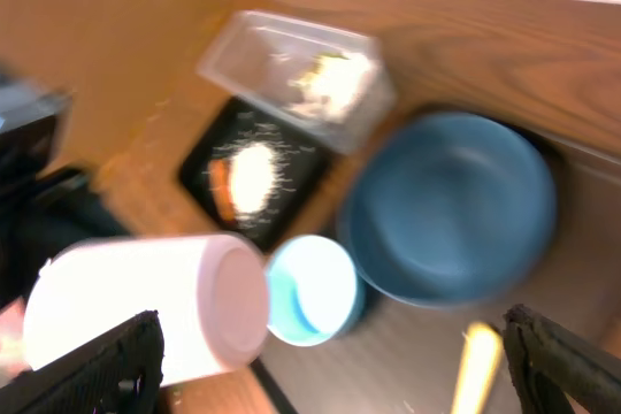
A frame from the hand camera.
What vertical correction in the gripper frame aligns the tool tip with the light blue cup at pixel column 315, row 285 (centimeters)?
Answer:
20.9 cm down
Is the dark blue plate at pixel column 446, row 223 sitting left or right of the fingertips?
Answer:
right
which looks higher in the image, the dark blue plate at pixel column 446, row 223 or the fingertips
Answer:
the dark blue plate at pixel column 446, row 223
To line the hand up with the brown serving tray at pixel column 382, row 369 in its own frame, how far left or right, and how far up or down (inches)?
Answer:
2.2 in to the right / 9.5 in down
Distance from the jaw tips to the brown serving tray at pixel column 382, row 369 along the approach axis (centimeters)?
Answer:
20.7 cm
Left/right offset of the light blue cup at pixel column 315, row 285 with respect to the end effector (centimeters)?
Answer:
1.6 cm to the left
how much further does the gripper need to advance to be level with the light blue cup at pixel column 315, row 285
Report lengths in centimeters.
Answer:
30.5 cm
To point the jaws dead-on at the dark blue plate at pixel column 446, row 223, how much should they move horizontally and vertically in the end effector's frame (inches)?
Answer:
5.0 in to the right / 4.5 in down
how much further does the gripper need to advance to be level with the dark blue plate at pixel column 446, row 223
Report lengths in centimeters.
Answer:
28.9 cm
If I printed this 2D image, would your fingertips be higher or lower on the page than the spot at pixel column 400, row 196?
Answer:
lower
